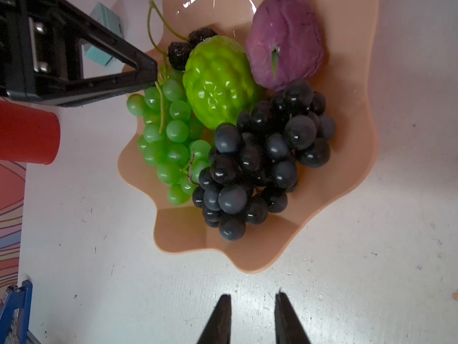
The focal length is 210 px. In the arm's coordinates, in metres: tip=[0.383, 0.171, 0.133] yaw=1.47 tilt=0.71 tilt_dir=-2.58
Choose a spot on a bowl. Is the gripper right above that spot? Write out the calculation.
Bowl: at (347, 14)
Going straight down, the gripper lands at: (310, 249)
Error right in the image ≈ 0.042 m
Error up in the image ≈ 0.156 m
Image right, in the arm's axes = (cos(yaw), sin(yaw)) = (cos(1.47), sin(1.47)) = (0.101, 0.995)
Image up, in the arm's axes = (-sin(yaw), cos(yaw)) = (-0.995, 0.101)
Move = error right × image right + error up × image up = 0.042 × (0.101, 0.995) + 0.156 × (-0.995, 0.101) = (-0.151, 0.058) m
New position = tip + move = (0.383, 0.171) + (-0.151, 0.058) = (0.232, 0.229) m
Length of the move = √((-0.151)² + 0.058²) = 0.162 m
Lined up (within 0.02 m)? 0.162 ≥ 0.02, so no
